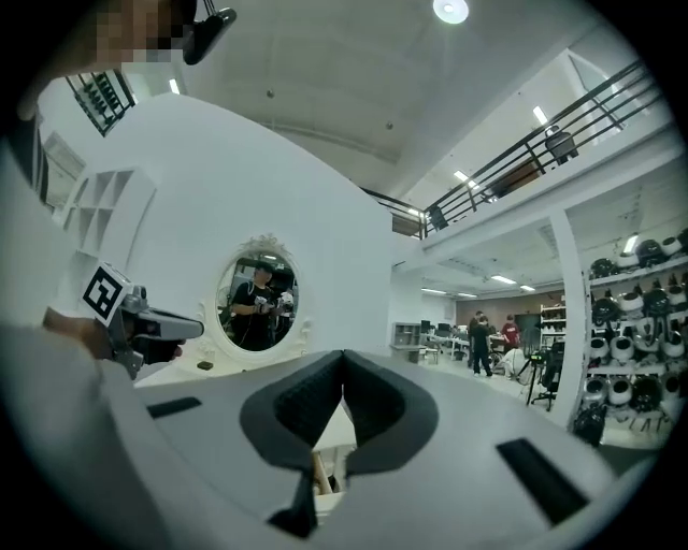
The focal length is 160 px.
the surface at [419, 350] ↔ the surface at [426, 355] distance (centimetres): 58
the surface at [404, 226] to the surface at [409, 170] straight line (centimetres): 207
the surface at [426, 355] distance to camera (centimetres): 413
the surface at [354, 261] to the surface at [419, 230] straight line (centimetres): 302
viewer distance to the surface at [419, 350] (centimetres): 384
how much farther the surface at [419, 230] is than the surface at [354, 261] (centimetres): 236
